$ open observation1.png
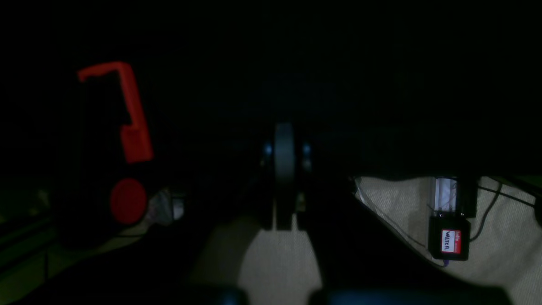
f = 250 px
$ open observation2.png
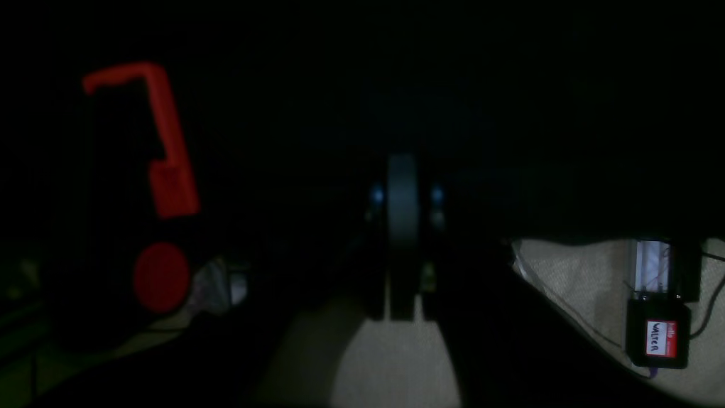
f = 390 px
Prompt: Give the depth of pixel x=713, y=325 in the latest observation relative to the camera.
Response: 729 mm

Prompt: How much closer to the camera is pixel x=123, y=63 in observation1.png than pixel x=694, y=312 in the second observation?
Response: 605 mm

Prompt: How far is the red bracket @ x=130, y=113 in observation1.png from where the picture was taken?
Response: 137 mm

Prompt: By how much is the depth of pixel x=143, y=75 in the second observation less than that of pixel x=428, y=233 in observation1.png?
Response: 650 mm

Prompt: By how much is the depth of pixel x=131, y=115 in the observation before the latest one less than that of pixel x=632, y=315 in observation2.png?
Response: 599 mm

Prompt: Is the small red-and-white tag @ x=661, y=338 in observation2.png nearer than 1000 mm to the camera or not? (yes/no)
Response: yes

